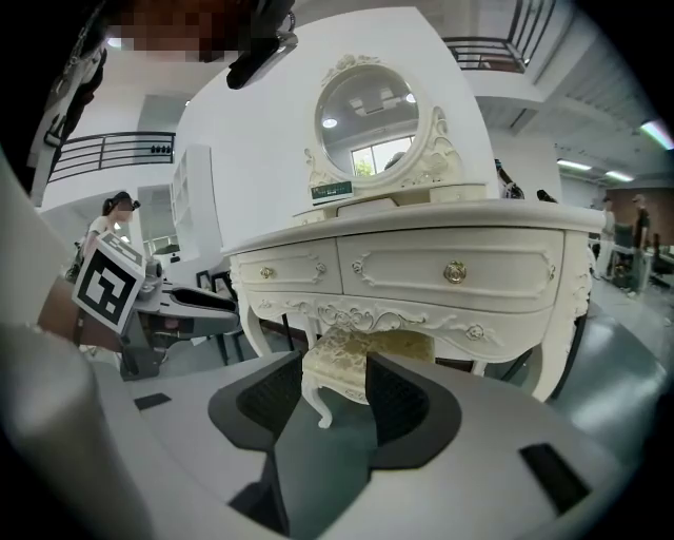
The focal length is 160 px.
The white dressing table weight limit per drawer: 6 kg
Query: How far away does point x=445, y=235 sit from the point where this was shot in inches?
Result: 7.0
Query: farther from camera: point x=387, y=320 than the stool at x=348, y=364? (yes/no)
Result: No.
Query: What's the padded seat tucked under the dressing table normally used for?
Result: sitting on
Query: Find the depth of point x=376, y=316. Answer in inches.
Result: 10.6
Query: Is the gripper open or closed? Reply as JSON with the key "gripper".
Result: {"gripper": "open"}
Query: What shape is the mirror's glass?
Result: round
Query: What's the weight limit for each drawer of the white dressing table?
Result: Each drawer has a weight limit of 6 kg.
